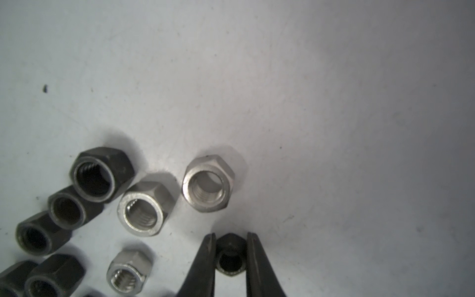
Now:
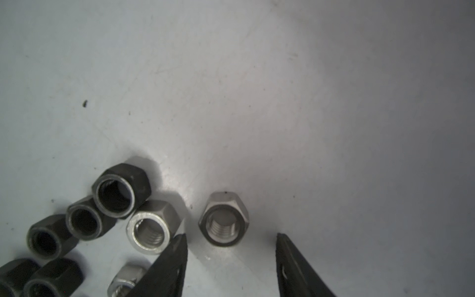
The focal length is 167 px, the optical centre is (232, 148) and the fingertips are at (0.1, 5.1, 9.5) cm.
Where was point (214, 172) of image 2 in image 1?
[192, 137]
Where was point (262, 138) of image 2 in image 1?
[235, 89]
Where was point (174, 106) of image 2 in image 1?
[136, 71]
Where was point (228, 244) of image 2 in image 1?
[215, 208]
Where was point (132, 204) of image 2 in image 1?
[112, 185]
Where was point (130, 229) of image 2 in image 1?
[121, 211]
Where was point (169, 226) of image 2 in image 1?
[161, 205]
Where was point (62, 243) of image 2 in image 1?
[50, 236]
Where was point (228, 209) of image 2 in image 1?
[212, 172]
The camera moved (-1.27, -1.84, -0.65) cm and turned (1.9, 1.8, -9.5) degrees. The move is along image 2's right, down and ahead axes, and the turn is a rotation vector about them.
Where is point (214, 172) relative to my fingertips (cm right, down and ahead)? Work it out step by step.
Match in image 1: (192, 137)
Lens distortion: small
Without the rotation = (192, 137) rotated by (-1.9, -1.8, 9.5) degrees = (188, 136)
Disparity in y = 136 - 172 = -36 px
Pixels from centre = 136 - 148 = -12 px
Depth = (focal length * move down - pixels from centre * move ahead) / disparity = (167 * (-1.84) - (-12) * (-0.65)) / (-36) = (-307.28 - 7.8) / (-36) = -315.08 / (-36) = 8.8 cm
Right of the camera = (x - centre x) * depth / focal length = (214 - 232) * 8.8 / 167 = -0.9 cm
Down from the camera = (y - centre y) * depth / focal length = (172 - 148) * 8.8 / 167 = 1.3 cm
Offset = (right, down, depth) - fingertips = (-0.9, 1.3, 8.8) - (0.1, 5.1, 9.5) = (-1.0, -3.8, -0.7) cm
Between the fingers? no
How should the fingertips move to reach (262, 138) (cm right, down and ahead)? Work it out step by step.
Match in image 1: (235, 89)
Lens distortion: small
Without the rotation = (235, 89) rotated by (-1.9, -1.8, 9.5) degrees = (239, 96)
Disparity in y = 96 - 138 = -42 px
Pixels from centre = 96 - 148 = -52 px
Depth = (focal length * move down - pixels from centre * move ahead) / disparity = (167 * (-1.84) - (-52) * (-0.65)) / (-42) = (-307.28 - 33.8) / (-42) = -341.08 / (-42) = 8.1 cm
Right of the camera = (x - centre x) * depth / focal length = (262 - 232) * 8.1 / 167 = 1.5 cm
Down from the camera = (y - centre y) * depth / focal length = (138 - 148) * 8.1 / 167 = -0.5 cm
Offset = (right, down, depth) - fingertips = (1.5, -0.5, 8.1) - (0.1, 5.1, 9.5) = (1.4, -5.6, -1.4) cm
Between the fingers? no
